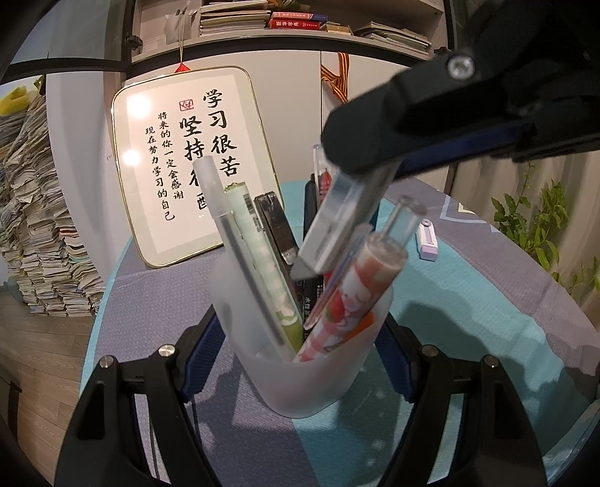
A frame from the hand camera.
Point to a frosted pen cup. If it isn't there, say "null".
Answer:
(319, 374)
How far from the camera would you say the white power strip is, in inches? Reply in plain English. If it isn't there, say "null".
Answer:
null
